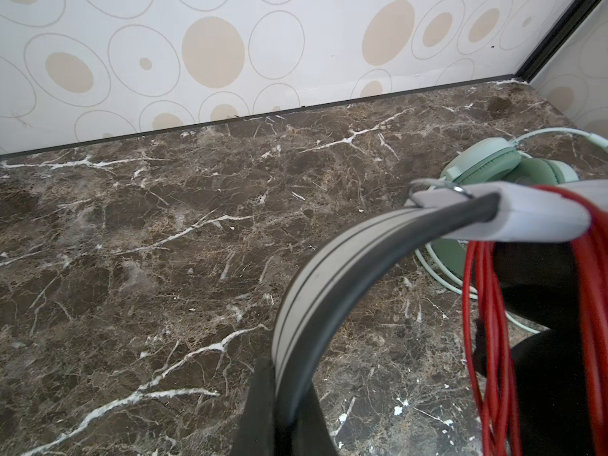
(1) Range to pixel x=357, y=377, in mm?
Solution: Roughly 309mm from the viewpoint.
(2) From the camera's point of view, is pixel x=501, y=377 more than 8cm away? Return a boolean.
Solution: true
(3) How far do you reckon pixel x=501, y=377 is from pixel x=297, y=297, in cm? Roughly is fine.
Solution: Looks like 12cm.
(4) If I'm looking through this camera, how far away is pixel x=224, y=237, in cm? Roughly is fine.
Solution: I'd say 37cm.
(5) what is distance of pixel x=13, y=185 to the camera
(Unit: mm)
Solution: 363mm from the camera.
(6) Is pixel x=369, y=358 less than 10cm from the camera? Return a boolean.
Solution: false
